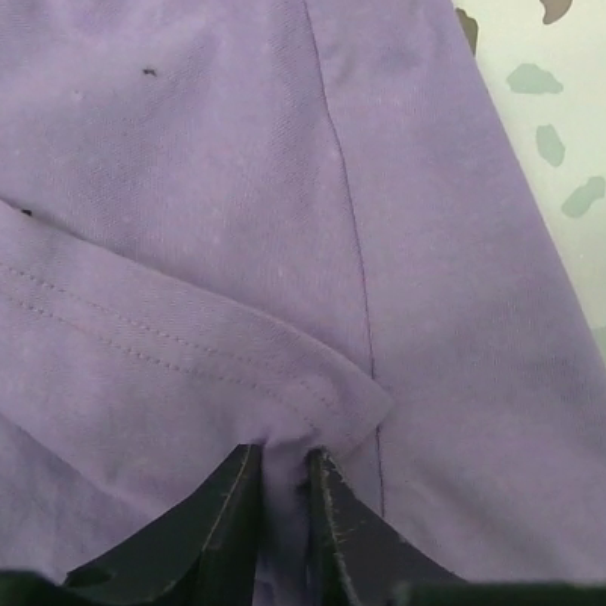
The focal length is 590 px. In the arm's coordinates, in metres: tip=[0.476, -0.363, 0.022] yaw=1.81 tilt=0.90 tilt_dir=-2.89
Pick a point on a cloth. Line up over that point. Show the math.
Cloth: pixel (283, 247)
Where the gripper would land: (285, 461)
Error right in the image ≈ -0.001 m
Error up in the image ≈ 0.055 m
Image right, in the arm's axes = (cos(yaw), sin(yaw)) = (cos(1.81), sin(1.81)) = (-0.237, 0.972)
Image up, in the arm's axes = (-sin(yaw), cos(yaw)) = (-0.972, -0.237)
Move = error right × image right + error up × image up = -0.001 × (-0.237, 0.972) + 0.055 × (-0.972, -0.237) = (-0.053, -0.014) m
Goal = tip + move = (0.476, -0.363) + (-0.053, -0.014) = (0.423, -0.377) m
Distance to move = √((-0.053)² + (-0.014)²) = 0.055 m
Lined up before moving (within 0.02 m)? 0.055 ≥ 0.02, so no
